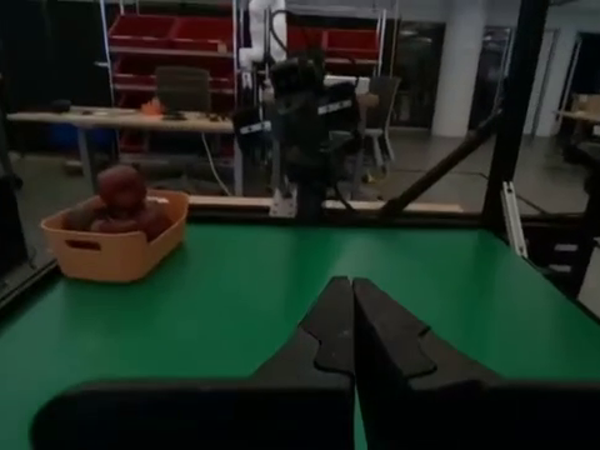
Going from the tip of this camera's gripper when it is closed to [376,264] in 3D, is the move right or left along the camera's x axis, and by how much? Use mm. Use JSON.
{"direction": "right", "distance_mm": 108}

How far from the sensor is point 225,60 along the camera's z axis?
361.0 centimetres

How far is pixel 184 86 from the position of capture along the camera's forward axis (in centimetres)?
325.5

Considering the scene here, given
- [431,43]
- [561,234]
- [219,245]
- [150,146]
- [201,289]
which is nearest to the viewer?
[201,289]

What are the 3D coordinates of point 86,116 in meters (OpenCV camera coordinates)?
(-1.459, -0.741, 2.843)

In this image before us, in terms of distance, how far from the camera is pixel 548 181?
3943mm

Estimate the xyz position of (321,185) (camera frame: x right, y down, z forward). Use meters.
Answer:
(0.043, -0.075, 0.774)

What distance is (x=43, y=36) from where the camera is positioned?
12.169 ft

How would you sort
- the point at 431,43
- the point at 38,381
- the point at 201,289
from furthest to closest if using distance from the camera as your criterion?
the point at 431,43 → the point at 201,289 → the point at 38,381

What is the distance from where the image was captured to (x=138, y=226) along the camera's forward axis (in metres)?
0.587

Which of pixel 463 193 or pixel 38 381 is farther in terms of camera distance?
pixel 463 193

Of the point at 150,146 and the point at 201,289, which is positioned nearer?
the point at 201,289

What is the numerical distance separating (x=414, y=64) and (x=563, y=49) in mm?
1744

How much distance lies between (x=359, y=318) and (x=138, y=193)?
1.920ft

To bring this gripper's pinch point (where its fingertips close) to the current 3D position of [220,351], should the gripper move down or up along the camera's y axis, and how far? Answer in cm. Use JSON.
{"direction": "down", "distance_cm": 11.8}

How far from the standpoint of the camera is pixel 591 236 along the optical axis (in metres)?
0.790

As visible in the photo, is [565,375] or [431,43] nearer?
[565,375]

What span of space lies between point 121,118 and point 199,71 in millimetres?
790

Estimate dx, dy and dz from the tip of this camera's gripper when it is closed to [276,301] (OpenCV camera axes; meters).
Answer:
(-0.046, 0.082, 0.428)

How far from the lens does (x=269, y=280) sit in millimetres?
591

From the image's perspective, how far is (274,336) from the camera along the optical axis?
467 millimetres

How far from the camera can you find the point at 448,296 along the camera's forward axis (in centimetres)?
55.6

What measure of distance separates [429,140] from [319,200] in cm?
459.0

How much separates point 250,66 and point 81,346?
7.885 feet

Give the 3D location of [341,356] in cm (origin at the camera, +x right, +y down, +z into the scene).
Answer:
(0.7, 2.1, 6.4)

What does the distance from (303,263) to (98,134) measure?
3.636 m

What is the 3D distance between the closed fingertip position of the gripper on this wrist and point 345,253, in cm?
58.0
